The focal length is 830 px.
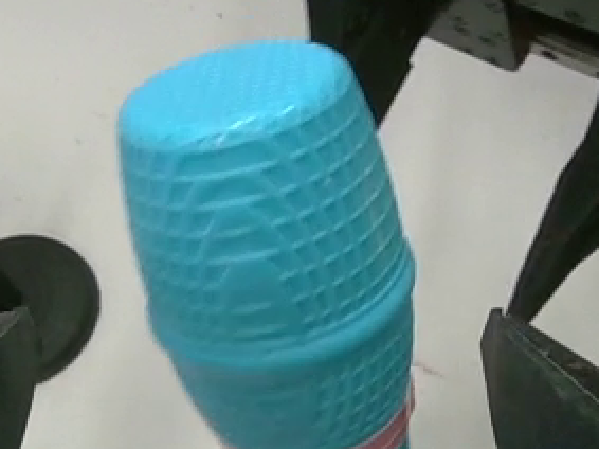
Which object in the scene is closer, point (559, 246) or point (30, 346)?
point (30, 346)

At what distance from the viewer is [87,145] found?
63.0 centimetres

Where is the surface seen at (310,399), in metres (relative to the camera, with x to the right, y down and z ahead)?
(0.002, 0.026, 0.125)

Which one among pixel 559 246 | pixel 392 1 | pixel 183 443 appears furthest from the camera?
pixel 183 443

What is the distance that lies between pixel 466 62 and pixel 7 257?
0.369m

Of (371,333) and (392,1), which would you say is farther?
(392,1)

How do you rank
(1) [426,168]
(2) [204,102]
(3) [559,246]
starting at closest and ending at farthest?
(2) [204,102] → (3) [559,246] → (1) [426,168]

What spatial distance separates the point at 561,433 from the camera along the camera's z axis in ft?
0.352

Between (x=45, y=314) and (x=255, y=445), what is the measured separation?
440 millimetres

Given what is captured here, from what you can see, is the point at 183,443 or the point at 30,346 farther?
the point at 183,443

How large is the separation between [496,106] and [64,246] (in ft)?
1.080

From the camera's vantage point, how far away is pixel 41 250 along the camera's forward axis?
57.1 cm

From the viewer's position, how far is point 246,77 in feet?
0.391

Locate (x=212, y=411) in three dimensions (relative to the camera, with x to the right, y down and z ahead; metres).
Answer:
(-0.014, 0.030, 0.132)

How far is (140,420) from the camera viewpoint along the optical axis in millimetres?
516

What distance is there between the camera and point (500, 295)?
0.541 meters

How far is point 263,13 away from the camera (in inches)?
26.98

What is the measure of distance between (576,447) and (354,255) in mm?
39

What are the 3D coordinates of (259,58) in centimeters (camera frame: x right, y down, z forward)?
(-0.6, -2.5, 12.5)

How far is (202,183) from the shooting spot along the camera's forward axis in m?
0.109

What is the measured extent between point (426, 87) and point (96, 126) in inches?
10.04

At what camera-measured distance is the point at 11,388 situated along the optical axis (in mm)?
138

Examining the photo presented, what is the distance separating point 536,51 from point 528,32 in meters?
0.016
